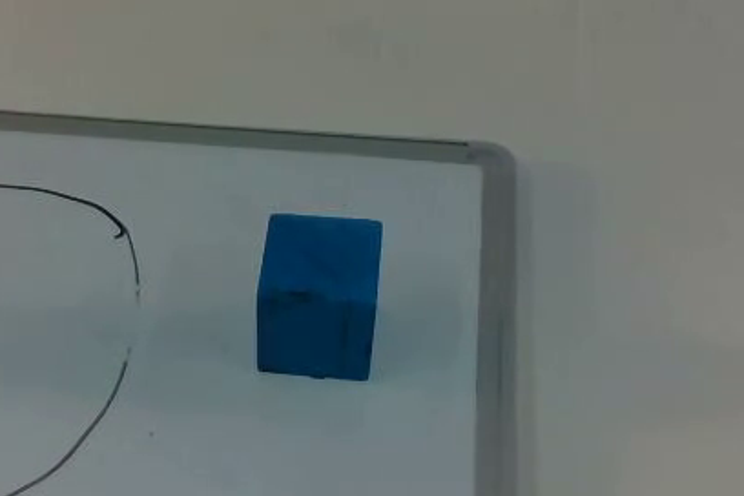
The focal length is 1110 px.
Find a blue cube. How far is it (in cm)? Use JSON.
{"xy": [320, 270], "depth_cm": 45.3}
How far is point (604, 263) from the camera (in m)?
0.530
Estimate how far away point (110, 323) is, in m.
0.506
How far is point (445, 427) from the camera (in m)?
0.464
